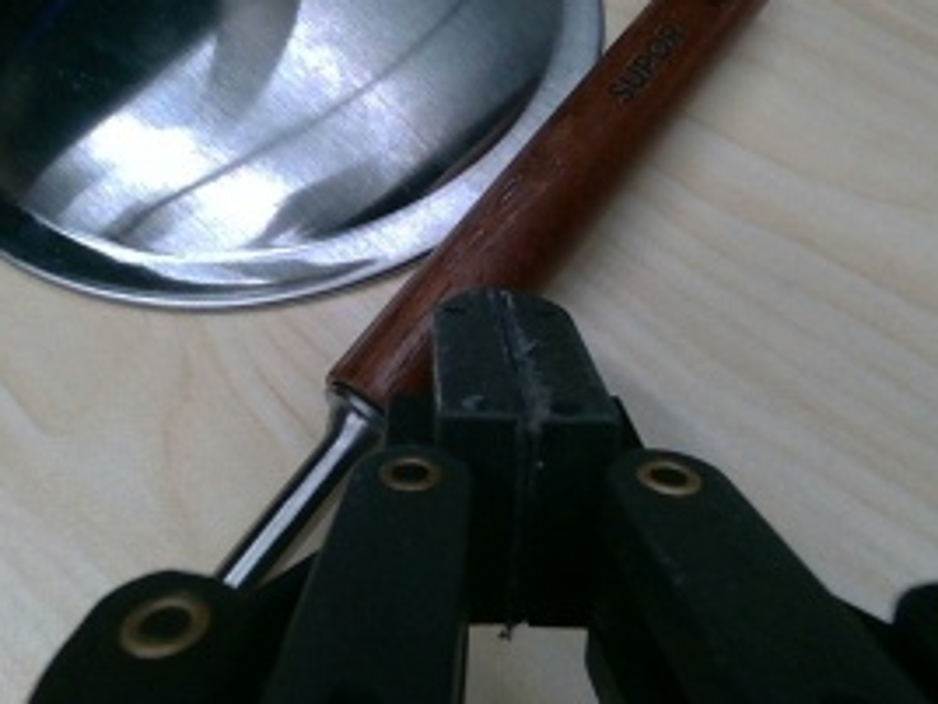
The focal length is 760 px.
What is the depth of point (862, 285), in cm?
13.2
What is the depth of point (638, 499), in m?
0.066
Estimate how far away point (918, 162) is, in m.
0.144
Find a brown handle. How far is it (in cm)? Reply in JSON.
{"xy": [505, 250], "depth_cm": 10.6}
